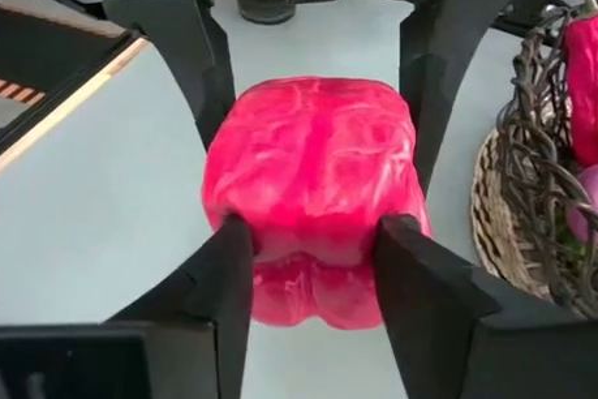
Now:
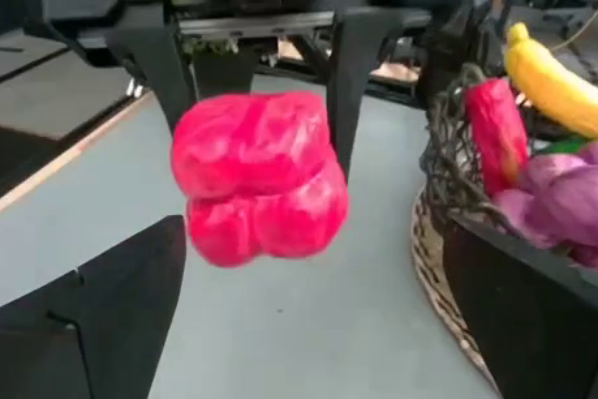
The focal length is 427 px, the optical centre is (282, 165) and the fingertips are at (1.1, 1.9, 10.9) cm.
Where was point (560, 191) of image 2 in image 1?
out of view
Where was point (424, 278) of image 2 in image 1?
[482, 250]
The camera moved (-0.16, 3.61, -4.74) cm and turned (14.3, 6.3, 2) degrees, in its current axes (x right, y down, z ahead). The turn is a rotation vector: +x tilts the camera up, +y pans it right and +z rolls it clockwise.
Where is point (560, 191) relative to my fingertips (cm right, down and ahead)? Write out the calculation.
Same point in image 1: out of view, so can't triangulate
Estimated depth ≈ 23.6 cm
Right of the camera ≈ 15.6 cm
Down from the camera ≈ 1.4 cm
From the fingertips = (right, down, depth) - fingertips = (15.6, 1.4, 23.6) - (1.1, 1.9, 10.9) = (14.5, -0.5, 12.7) cm
Between the fingers? no
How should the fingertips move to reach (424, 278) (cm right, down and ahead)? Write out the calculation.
Same point in image 1: (482, 250)
Lens distortion: small
Without the rotation = (482, 250) rotated by (-14.3, -6.3, -2) degrees = (446, 355)
Parallax in y = 355 - 278 = 77 px
Pixels from centre = 355 - 165 = 190 px
Depth = (focal length · move down - pixels from centre · move ahead) / parallax = (427 · 3.61 - 190 · (-4.74)) / 77 = (1541.47 - (-900.6)) / 77 = 2442.07 / 77 = 31.7 cm
Right of the camera = (x - centre x) · depth / focal length = (424 - 282) · 31.7 / 427 = 10.5 cm
Down from the camera = (y - centre y) · depth / focal length = (278 - 165) · 31.7 / 427 = 8.4 cm
From the fingertips = (right, down, depth) - fingertips = (10.5, 8.4, 31.7) - (1.1, 1.9, 10.9) = (9.4, 6.5, 20.8) cm
Between the fingers? no
